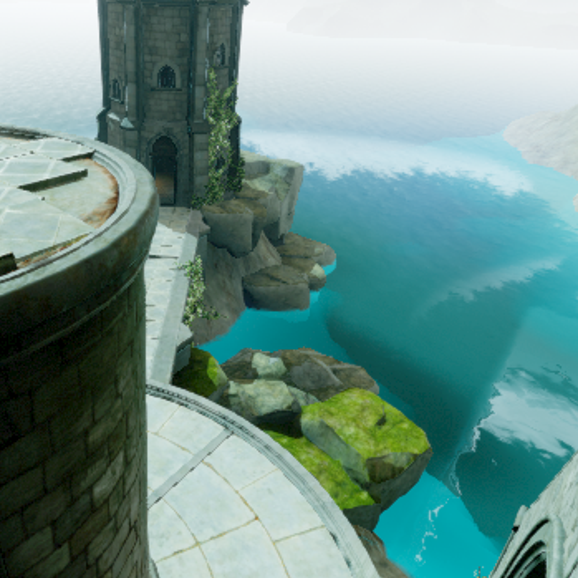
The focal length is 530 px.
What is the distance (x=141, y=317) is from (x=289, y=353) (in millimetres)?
16797

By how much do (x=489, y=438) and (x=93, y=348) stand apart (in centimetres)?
3231

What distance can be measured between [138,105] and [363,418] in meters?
17.8

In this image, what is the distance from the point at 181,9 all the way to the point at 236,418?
1910cm

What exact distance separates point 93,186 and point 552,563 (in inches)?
216

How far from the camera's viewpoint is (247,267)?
1166 inches

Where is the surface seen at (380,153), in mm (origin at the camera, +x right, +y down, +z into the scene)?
(12018, -18947, 77999)

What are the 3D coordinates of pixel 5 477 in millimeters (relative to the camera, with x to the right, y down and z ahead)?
(-2232, 1489, 3827)

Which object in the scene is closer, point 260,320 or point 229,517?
point 229,517

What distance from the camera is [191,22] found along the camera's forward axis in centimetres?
2386

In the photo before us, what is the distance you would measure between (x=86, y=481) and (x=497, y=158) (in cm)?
7237

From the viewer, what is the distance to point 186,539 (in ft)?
34.7

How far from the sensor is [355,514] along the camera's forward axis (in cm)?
1588

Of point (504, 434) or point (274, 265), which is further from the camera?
point (504, 434)

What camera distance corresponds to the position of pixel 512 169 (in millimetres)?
65184

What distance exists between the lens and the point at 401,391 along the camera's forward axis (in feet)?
119

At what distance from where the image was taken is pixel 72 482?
4.54 metres

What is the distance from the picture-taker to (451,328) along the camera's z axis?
4317 cm

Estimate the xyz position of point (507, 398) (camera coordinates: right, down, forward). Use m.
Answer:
(14.14, 7.35, 38.09)

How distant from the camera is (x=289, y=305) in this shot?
29.2 metres

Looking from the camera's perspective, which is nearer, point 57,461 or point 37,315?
point 37,315

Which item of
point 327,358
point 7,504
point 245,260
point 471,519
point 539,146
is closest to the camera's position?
point 7,504

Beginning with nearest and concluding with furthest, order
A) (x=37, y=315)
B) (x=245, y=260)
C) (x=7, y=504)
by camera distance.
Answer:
(x=37, y=315), (x=7, y=504), (x=245, y=260)
